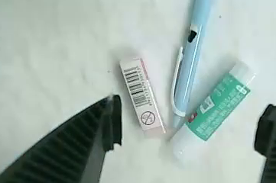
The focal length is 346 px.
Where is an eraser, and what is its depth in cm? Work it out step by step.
Pixel: (141, 95)
Opposite edges: (130, 58), (153, 128)
Size in pixels = √((153 - 130)² + (128 - 58)²) = 74 px
Actual size ≈ 5.6 cm
Distance from the camera = focal length · actual size / size in pixels = 346 · 5.6 / 74 = 26.2 cm
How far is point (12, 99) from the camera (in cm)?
26.3
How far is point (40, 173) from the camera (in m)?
0.093
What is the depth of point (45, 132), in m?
0.266
